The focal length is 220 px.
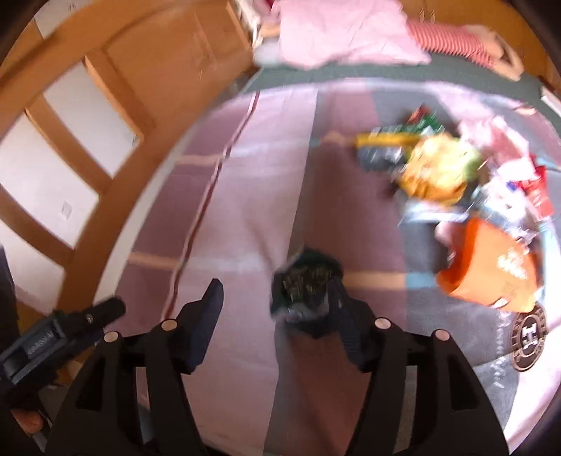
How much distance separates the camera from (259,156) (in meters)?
0.330

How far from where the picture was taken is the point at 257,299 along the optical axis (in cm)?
20.7

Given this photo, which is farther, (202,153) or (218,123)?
(218,123)

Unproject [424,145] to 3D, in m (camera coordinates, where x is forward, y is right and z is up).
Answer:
(0.169, 0.147, 0.083)

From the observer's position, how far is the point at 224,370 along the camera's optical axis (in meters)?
0.174

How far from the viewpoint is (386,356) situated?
2.24 inches

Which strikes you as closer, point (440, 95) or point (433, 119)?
point (433, 119)

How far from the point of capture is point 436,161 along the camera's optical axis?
6.42 inches

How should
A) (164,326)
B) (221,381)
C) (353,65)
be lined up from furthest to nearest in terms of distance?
(353,65) → (221,381) → (164,326)

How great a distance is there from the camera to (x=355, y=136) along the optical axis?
0.291m

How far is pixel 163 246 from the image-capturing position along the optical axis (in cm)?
28.8

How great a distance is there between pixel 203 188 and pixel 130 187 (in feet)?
0.489

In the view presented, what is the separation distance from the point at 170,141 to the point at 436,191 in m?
0.472

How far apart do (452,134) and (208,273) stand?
0.414 m

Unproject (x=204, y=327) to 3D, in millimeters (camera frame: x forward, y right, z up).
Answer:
(82, -31, -42)

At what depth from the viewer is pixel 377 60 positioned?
0.432 meters

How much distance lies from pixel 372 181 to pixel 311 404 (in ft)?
0.807

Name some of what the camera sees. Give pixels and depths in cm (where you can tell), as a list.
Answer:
- crumpled dark snack wrapper (305, 291): 15.7 cm
- striped purple bed cover (245, 196): 28.9 cm
- orange bag (491, 263)
